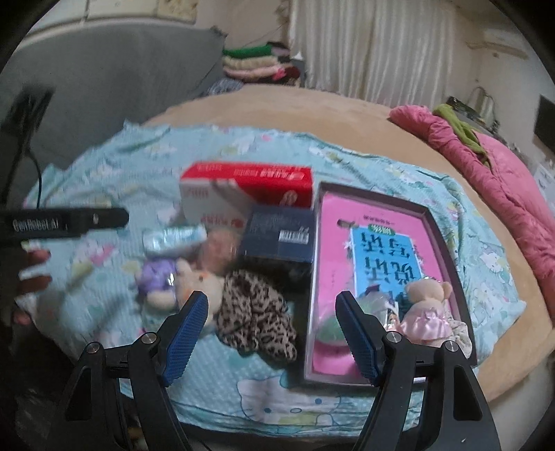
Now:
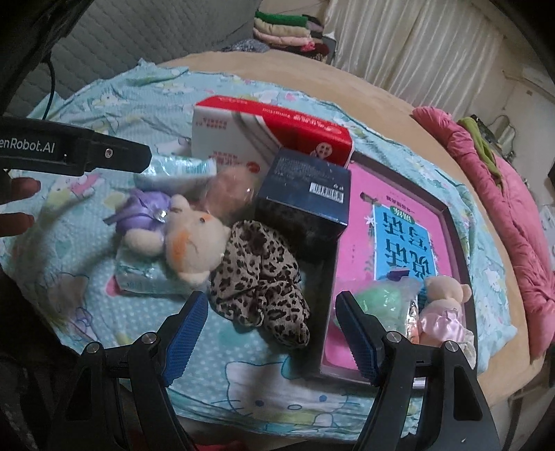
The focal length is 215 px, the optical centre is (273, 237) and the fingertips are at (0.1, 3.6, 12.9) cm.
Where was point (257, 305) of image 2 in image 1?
[252, 334]
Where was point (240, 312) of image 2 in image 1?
[241, 341]
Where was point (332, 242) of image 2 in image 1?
[305, 276]
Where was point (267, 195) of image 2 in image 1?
[246, 250]
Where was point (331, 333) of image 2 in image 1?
[317, 347]
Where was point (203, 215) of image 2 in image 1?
[201, 274]
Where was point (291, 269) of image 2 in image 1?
[276, 302]
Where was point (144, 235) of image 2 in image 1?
[161, 294]
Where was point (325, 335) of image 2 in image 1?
[308, 351]
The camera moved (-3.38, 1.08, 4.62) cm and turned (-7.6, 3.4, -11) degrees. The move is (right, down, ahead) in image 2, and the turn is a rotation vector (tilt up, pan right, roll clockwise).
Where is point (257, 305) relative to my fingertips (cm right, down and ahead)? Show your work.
Match in image 1: (252, 334)
Lens distortion: too large to triangulate
Depth ≈ 14.6 cm
Right of the camera ≈ -1.1 cm
Down from the camera ≈ 4.8 cm
Offset = (right, down, depth) - fingertips = (-1.1, 4.8, 14.6) - (0.1, 3.6, 12.9) = (-1.2, 1.2, 1.7) cm
Would closing now pinch that exact spot? maybe
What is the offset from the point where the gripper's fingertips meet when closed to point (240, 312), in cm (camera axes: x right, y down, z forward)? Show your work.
Match in image 1: (241, 341)
Lens distortion: too large to triangulate
Depth ≈ 14.9 cm
Right of the camera ≈ -2.4 cm
Down from the camera ≈ 5.5 cm
Offset = (right, down, depth) - fingertips = (-2.4, 5.5, 14.9) - (0.1, 3.6, 12.9) = (-2.5, 1.9, 2.0) cm
Would closing now pinch that exact spot? no
